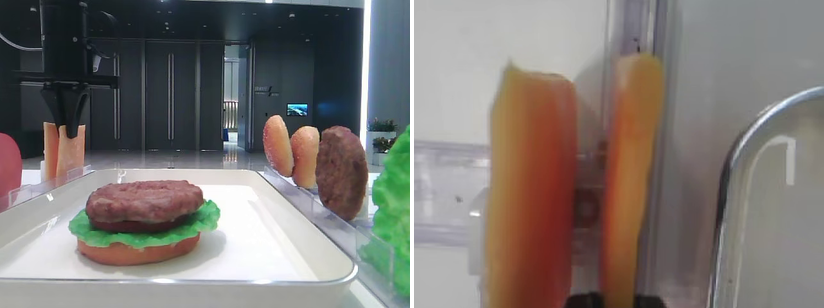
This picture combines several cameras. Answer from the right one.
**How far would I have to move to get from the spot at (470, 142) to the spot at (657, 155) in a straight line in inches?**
2.4

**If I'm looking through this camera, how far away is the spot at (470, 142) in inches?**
7.7

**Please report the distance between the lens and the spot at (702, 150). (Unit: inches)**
7.6

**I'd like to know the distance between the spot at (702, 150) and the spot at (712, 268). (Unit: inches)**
1.5

